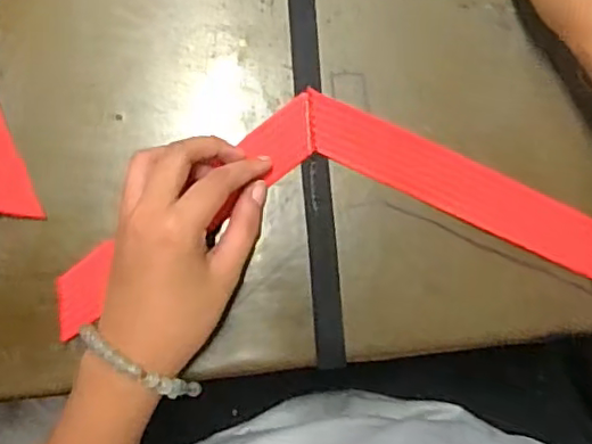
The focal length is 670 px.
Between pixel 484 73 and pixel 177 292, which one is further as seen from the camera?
pixel 484 73

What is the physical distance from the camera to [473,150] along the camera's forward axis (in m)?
0.41

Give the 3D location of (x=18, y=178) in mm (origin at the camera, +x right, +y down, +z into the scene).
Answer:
(-167, -26, 392)

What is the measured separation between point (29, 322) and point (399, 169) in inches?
9.18

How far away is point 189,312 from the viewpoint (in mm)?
345

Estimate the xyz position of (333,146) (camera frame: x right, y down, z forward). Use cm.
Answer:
(2.1, -4.5, 40.1)

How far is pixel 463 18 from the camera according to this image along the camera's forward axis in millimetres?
415

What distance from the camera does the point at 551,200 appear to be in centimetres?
40.6

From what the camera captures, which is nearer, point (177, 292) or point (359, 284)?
point (177, 292)

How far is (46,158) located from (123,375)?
0.467 ft

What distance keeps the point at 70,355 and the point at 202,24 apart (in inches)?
8.33

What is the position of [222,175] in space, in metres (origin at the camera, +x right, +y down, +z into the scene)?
(-0.041, -0.026, 0.366)

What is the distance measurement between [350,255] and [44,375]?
0.19 m

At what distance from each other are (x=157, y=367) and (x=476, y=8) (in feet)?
0.92

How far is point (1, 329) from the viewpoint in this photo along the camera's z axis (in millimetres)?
380

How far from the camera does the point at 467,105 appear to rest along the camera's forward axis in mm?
410

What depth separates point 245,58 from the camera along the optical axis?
40.3cm

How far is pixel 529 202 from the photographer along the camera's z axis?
406mm

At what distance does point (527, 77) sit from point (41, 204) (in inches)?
11.79

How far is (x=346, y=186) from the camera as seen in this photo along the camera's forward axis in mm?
401
